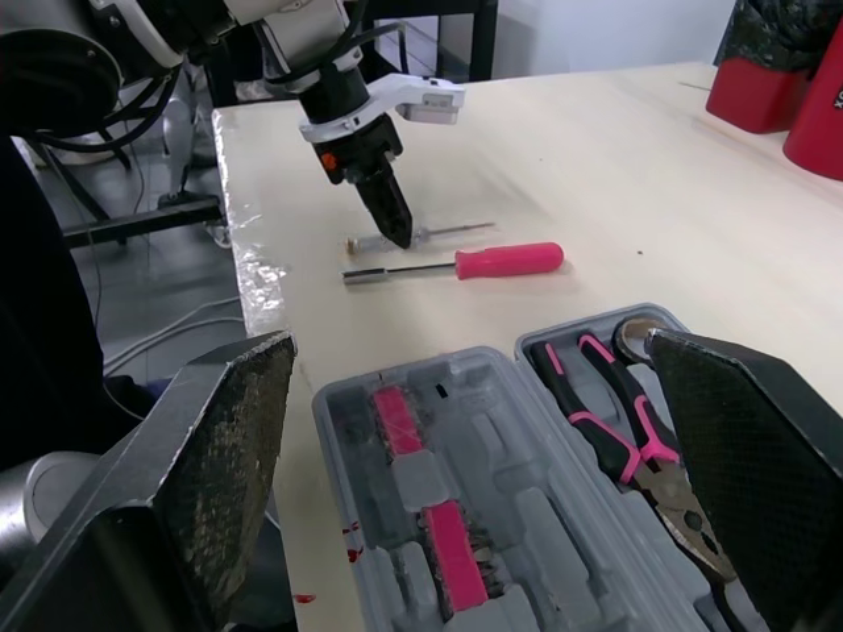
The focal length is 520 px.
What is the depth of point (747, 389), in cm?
7.1
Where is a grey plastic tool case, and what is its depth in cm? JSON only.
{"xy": [586, 560], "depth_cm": 23.4}
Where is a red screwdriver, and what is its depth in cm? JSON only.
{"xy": [534, 257], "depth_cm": 38.7}
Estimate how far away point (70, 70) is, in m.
0.268
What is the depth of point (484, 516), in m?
0.250
